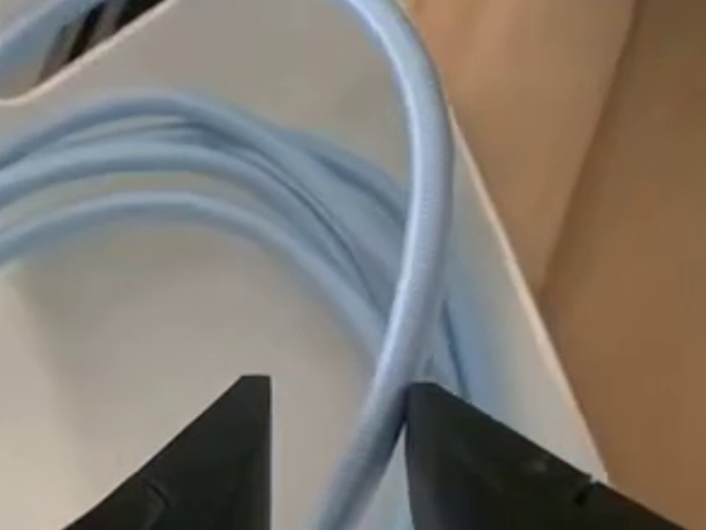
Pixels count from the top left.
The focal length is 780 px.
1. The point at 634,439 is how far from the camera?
I'd say 162 millimetres.
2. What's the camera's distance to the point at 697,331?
Roughly 164 millimetres from the viewpoint.
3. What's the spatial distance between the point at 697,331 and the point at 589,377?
Somewhere around 23 millimetres.
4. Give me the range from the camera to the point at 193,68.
Approximately 194 millimetres.
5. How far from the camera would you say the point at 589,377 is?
The point at 589,377 sits about 169 millimetres away.
